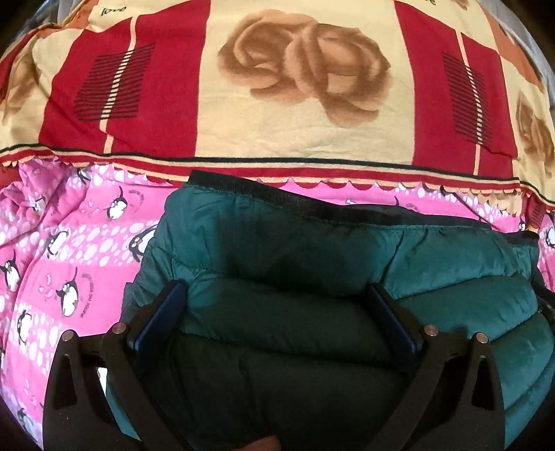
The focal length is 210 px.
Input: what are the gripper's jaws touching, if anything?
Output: a puffy dark green garment
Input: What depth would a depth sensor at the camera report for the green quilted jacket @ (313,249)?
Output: about 122 millimetres
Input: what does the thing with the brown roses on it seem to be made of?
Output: soft fabric
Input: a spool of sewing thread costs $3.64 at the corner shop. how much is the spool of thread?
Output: the spool of thread costs $3.64.
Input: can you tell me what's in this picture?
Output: two black grippers are at a puffy dark green garment lying on pink penguin-print fabric, with a red and cream rose-patterned cloth behind it.
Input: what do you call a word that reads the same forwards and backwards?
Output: it's called a palindrome.
